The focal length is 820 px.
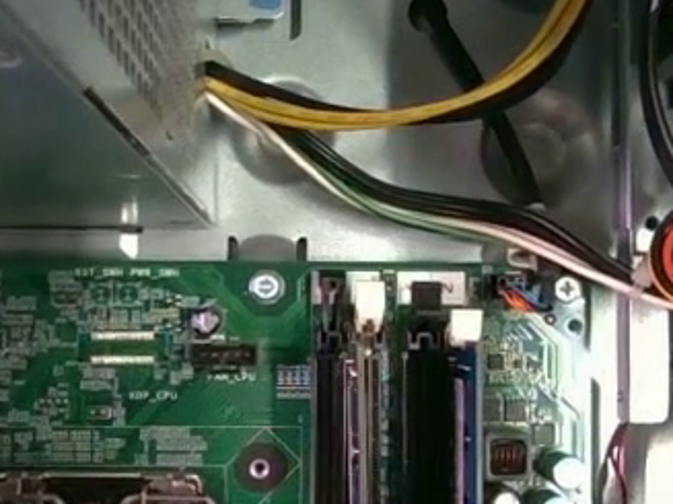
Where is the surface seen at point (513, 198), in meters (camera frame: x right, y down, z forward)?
(0.045, -0.013, 0.210)

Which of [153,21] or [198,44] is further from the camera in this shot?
[198,44]

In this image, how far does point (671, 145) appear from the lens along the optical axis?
144mm

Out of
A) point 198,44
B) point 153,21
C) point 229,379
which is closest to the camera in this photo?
point 153,21

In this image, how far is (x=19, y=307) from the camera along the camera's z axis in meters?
0.194

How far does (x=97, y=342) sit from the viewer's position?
0.194m

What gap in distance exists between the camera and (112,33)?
9.4 cm

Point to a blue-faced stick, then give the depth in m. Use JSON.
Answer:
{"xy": [466, 420], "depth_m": 0.175}

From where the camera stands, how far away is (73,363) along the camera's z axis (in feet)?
0.633

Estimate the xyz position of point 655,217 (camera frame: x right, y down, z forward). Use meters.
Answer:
(0.080, -0.009, 0.208)

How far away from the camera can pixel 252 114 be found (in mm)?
183

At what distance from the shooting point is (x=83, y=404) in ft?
0.630

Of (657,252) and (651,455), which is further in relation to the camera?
(651,455)

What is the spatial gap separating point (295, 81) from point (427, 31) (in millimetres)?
36

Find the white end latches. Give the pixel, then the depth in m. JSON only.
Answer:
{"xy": [466, 326], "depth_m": 0.178}

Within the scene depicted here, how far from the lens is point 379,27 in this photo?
21.4cm

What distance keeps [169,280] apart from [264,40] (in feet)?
0.220

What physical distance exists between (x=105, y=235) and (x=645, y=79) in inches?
4.94
